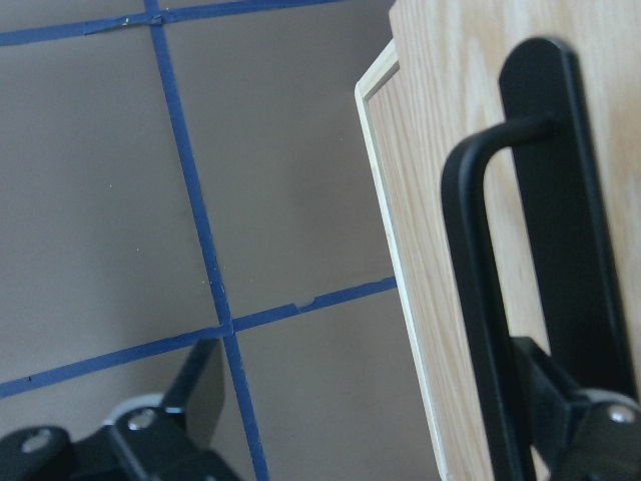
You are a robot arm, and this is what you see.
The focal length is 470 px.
Prompt: What is the direct line distance between pixel column 65, row 52 and the handle at column 481, row 301?
Response: about 33.8 cm

Prompt: Say which is more distant from the camera: pixel column 622, row 20 or pixel column 565, row 409.
Response: pixel column 622, row 20

Prompt: What's the depth of pixel column 427, row 162 in this frame?
Response: about 28.3 cm

Prompt: Say the depth of the handle at column 481, row 301.
Response: about 12.9 cm

